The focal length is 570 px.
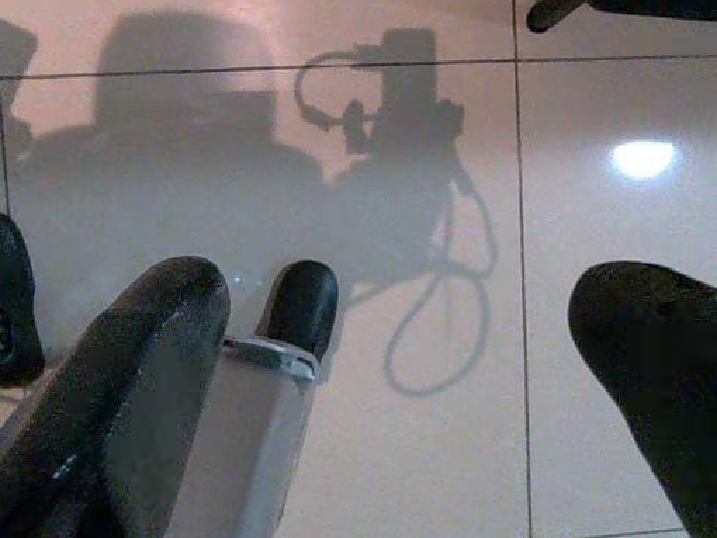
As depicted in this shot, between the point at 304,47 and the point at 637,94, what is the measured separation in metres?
0.381

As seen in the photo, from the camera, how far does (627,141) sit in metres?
0.645

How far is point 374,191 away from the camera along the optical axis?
634 mm

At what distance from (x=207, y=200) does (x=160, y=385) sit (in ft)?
1.885

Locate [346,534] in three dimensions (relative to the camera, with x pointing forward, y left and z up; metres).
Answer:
(0.678, 0.014, -0.313)

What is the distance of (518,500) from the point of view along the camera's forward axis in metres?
0.686

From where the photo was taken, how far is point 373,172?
0.632 metres

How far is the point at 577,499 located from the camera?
0.691m

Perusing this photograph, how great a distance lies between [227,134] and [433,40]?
0.251m

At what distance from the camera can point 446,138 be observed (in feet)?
2.079

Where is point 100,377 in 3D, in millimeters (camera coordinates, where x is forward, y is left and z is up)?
(65, 30, -12)

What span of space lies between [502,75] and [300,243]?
0.969 ft

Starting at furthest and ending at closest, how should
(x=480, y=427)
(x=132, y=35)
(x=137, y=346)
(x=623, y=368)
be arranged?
1. (x=480, y=427)
2. (x=132, y=35)
3. (x=623, y=368)
4. (x=137, y=346)

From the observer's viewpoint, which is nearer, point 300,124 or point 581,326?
point 581,326

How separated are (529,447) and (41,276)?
59.3 centimetres

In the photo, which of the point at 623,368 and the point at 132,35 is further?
the point at 132,35

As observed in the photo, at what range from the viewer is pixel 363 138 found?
628 millimetres

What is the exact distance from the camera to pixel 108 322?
0.075 metres

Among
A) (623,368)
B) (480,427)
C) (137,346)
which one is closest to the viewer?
(137,346)

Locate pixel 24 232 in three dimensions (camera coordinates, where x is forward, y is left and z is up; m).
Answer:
(0.616, 0.365, 0.040)

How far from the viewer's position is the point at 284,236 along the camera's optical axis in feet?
2.080

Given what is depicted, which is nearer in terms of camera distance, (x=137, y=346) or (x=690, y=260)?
(x=137, y=346)

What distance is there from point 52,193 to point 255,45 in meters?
0.273
